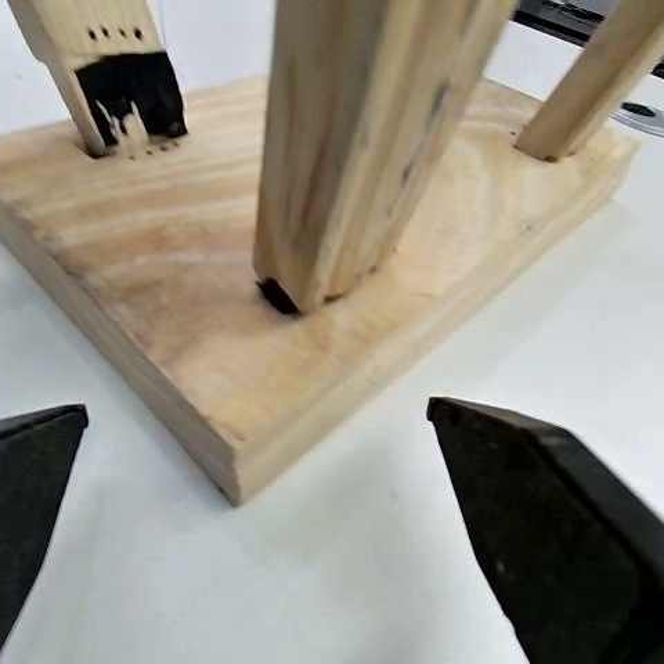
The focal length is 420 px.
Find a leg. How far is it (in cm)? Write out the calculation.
Pixel: (610, 68)
Opposite edges: (583, 50), (629, 90)
Apparent size = √((629 − 583)² + (90 − 50)²) = 61 px
True size ≈ 2.5 cm
Distance = focal length × true size ÷ apparent size = 420 × 2.5 ÷ 61 = 17.2 cm
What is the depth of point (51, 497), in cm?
8.3
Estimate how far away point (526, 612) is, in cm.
6.6
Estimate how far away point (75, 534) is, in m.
0.104
